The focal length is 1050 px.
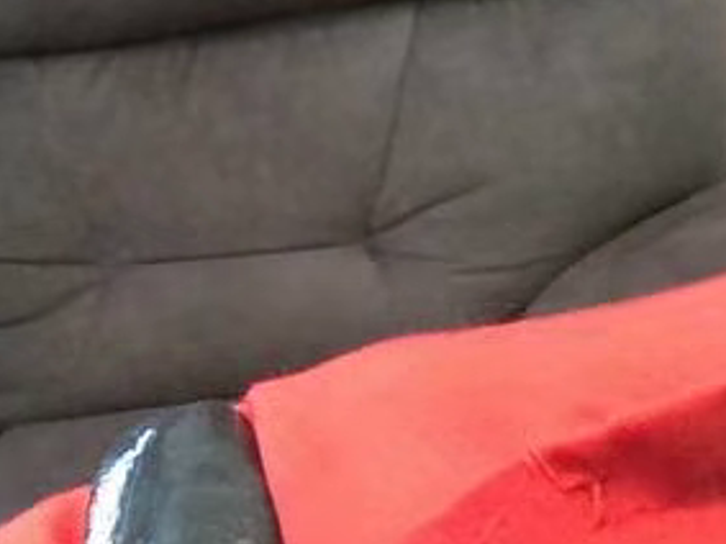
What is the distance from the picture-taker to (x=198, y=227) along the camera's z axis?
0.842 metres

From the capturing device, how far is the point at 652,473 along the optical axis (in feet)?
0.215

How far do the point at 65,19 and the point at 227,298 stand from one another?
0.257m

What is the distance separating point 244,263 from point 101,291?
121mm

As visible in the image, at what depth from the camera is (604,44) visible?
0.875m

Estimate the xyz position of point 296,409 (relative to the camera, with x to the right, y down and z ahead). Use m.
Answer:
(-0.006, 0.011, 0.087)

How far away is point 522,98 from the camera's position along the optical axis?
863 mm

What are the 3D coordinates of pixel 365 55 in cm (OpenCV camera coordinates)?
(-0.1, -16.9, 85.5)

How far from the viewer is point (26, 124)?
84.0 cm

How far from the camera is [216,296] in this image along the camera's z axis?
2.757 feet

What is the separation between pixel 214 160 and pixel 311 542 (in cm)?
79.2

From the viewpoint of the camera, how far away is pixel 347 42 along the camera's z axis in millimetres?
854

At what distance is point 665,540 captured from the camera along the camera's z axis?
6.3 centimetres

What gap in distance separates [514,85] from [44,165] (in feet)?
1.246

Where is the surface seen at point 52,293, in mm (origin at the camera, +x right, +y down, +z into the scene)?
(-257, 17, 843)

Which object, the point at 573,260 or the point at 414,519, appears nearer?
the point at 414,519

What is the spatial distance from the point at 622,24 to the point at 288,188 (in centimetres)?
29.0

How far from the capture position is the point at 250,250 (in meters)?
0.846

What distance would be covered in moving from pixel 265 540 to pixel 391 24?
0.823m
